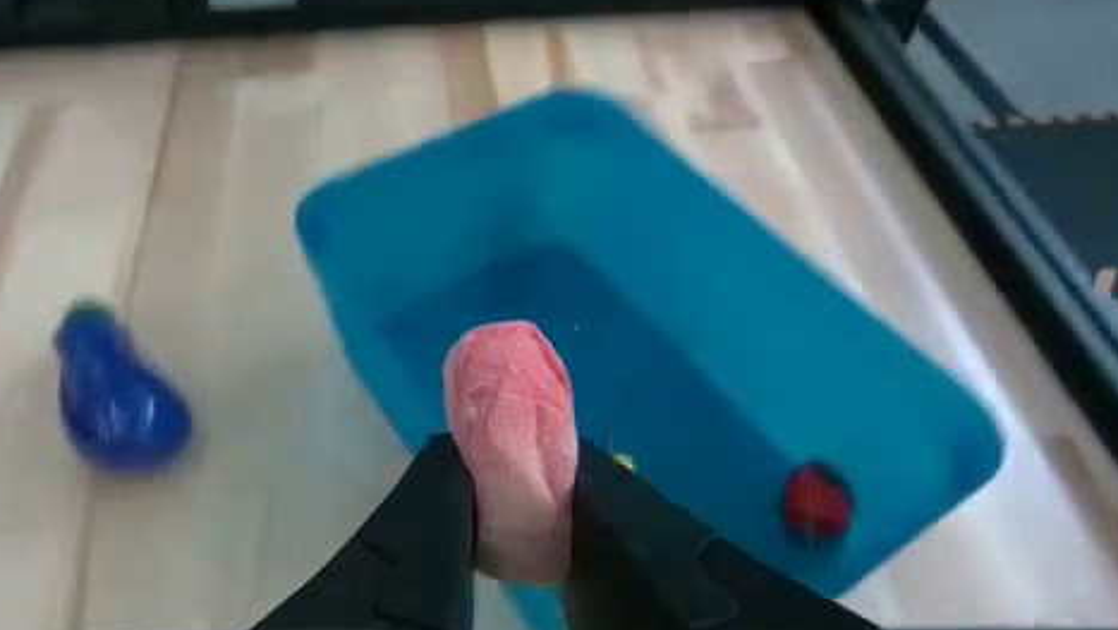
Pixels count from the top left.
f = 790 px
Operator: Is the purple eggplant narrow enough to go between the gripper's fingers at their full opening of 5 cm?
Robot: yes
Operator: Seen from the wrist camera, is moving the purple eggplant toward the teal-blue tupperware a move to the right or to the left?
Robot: right
